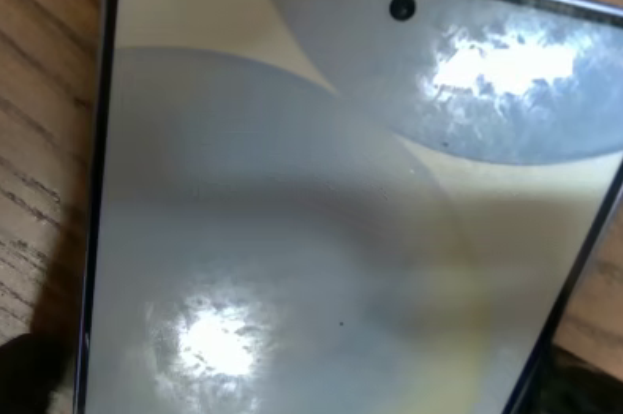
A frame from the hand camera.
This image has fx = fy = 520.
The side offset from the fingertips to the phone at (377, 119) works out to 0.014 m right.
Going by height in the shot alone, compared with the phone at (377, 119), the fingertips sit lower.
